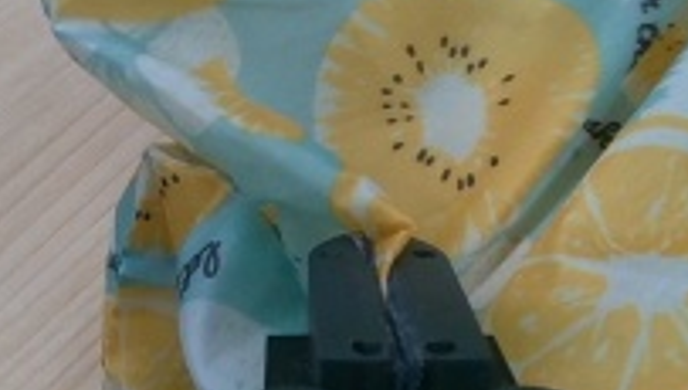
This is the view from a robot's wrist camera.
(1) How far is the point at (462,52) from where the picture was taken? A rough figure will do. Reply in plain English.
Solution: In this image, the depth of the point at (462,52) is roughly 5 inches.
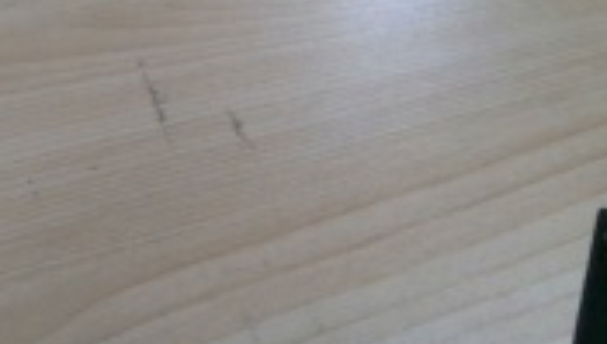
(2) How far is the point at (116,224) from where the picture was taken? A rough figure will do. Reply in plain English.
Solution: In this image, the depth of the point at (116,224) is roughly 8 inches.
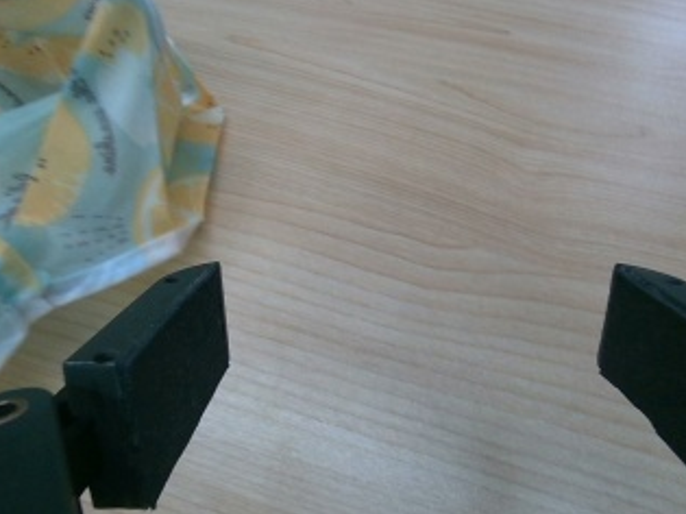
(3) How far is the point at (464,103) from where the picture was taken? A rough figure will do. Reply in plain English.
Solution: In this image, the depth of the point at (464,103) is roughly 9 inches.
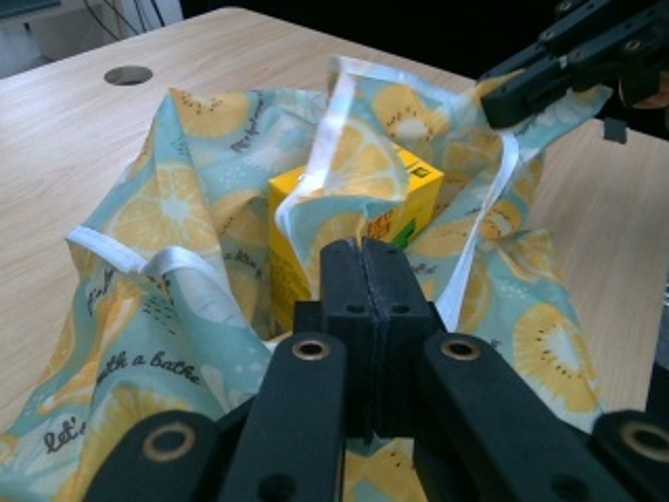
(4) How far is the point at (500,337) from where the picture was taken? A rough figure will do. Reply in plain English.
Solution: In this image, the depth of the point at (500,337) is roughly 9 inches.
